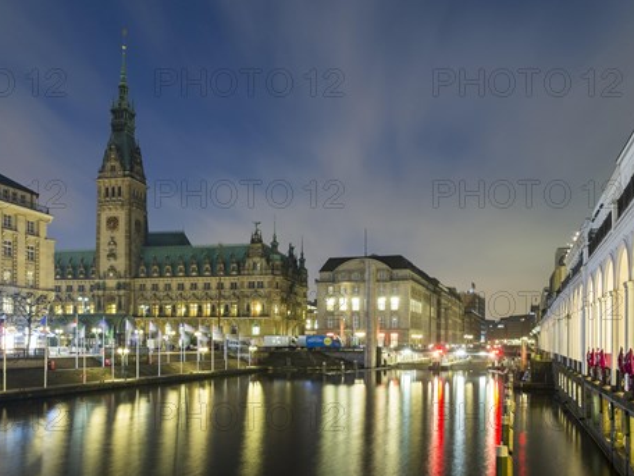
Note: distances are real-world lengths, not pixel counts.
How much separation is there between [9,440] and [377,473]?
21.7m

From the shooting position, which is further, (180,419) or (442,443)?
(180,419)

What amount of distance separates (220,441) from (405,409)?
2714 centimetres

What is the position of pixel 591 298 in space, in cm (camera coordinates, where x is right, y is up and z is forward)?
(1825, -402, 4961)

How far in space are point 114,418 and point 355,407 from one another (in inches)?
946

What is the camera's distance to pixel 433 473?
36.0 m

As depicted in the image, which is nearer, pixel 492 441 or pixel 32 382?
pixel 492 441

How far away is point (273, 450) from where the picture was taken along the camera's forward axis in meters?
41.5

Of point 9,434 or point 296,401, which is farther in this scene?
point 296,401

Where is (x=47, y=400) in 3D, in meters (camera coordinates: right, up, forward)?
(-24.55, -14.77, 66.28)

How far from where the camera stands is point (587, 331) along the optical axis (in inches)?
2091

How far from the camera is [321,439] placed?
46.9m

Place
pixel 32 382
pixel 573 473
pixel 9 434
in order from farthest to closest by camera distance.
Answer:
pixel 32 382 → pixel 9 434 → pixel 573 473

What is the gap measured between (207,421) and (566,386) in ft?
106

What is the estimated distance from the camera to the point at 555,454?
1608 inches

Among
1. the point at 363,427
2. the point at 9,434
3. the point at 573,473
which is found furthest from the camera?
the point at 363,427

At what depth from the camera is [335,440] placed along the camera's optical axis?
152 feet

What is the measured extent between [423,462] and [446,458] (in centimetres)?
194

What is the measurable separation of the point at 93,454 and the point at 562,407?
43.2 meters

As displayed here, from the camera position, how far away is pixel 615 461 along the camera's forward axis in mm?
35185

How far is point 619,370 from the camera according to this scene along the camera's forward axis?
3427cm

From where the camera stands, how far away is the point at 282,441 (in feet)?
147

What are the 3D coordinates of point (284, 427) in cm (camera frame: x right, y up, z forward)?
(-230, -1329, 5150)
